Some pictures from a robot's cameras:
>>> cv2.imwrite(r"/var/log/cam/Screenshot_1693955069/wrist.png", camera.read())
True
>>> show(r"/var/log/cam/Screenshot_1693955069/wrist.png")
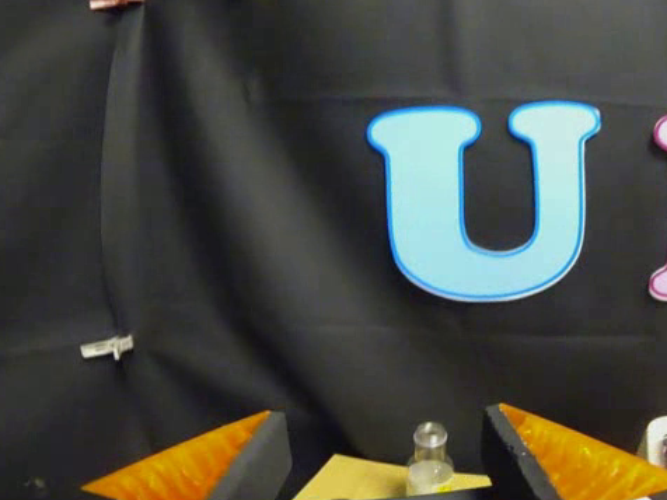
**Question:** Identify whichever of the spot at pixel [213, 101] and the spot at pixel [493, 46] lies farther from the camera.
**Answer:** the spot at pixel [213, 101]

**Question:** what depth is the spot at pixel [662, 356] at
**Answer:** ~19.1 in

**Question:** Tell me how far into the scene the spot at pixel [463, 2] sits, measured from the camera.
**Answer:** ~21.2 in

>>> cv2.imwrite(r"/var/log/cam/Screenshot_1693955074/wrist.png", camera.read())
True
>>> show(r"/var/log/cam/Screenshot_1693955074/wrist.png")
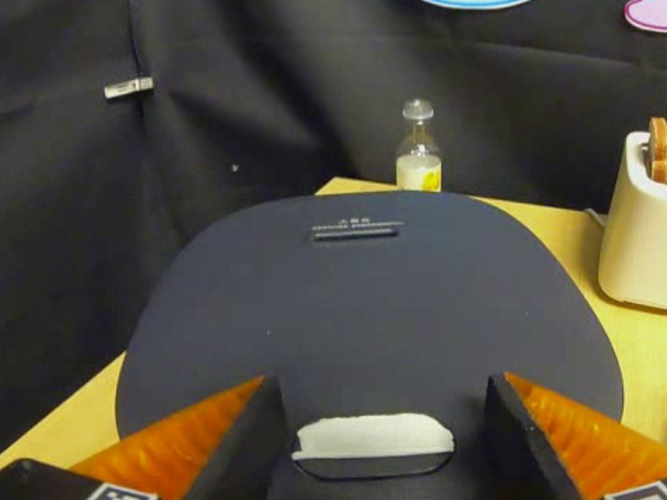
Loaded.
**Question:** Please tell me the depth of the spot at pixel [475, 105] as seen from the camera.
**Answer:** ~24.7 in

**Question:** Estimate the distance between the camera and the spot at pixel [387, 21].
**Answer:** ~24.1 in

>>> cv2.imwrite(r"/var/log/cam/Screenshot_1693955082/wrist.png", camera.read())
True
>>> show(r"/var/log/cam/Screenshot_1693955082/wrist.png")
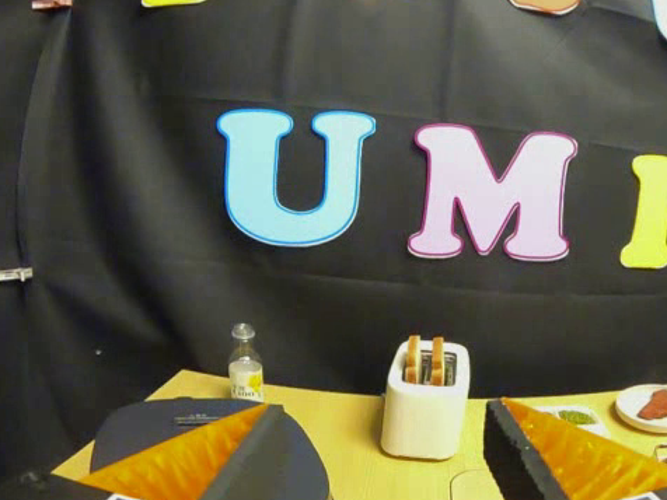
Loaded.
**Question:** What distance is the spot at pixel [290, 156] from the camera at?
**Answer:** ~34.4 in

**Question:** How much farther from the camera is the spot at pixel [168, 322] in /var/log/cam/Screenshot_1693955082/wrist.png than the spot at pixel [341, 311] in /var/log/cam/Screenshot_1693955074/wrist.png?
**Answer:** 28.5 in

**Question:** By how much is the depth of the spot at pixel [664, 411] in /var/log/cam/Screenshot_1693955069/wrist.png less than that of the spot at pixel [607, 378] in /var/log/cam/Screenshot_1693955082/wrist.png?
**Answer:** 14.0 in

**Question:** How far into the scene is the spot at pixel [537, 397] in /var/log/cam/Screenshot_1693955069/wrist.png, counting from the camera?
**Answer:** ~21.9 in

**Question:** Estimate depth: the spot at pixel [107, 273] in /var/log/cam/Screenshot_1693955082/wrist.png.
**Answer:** ~36.3 in

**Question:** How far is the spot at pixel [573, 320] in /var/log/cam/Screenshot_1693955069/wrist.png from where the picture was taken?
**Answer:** ~20.9 in

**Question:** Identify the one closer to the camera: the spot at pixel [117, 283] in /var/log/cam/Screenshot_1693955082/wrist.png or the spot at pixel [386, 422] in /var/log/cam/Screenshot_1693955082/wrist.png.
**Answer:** the spot at pixel [386, 422] in /var/log/cam/Screenshot_1693955082/wrist.png

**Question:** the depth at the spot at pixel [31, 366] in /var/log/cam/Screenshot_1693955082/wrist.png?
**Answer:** ~34.4 in

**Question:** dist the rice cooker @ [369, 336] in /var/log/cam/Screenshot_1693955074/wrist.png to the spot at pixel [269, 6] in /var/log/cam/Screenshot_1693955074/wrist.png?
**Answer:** ~28.5 in

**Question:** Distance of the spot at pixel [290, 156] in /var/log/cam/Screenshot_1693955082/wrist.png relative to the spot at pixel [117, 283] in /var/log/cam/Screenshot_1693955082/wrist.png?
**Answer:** ~19.9 in

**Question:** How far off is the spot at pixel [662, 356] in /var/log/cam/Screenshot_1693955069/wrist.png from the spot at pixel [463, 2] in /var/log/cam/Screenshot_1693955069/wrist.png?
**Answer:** ~25.7 in

